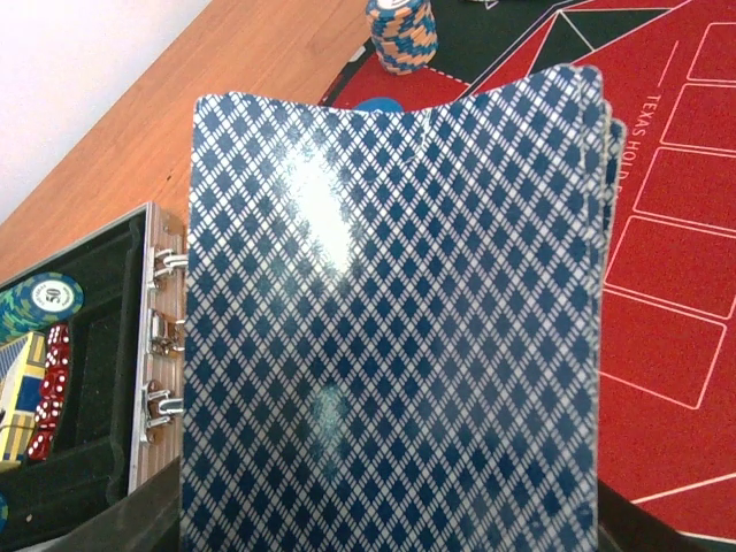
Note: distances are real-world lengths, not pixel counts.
distance the spot at column 661, row 99 and the spot at column 646, row 336
Reply in plain English.

Straight-line distance, the spot at column 661, row 99 to the spot at column 646, row 336: 0.119 m.

Tell me whether the spot at column 190, row 476 is closer to the camera than the spot at column 661, row 99.

Yes

Say whether the spot at column 445, row 32 is located less than 0.7 m from the camera that shot this.

Yes

Let me know the depth of the spot at column 121, row 286. Use a full sentence.

The scene depth at the spot at column 121, row 286 is 0.317 m.

the depth at the spot at column 343, row 102? Use a full sentence.

The camera sees the spot at column 343, row 102 at a depth of 0.313 m.

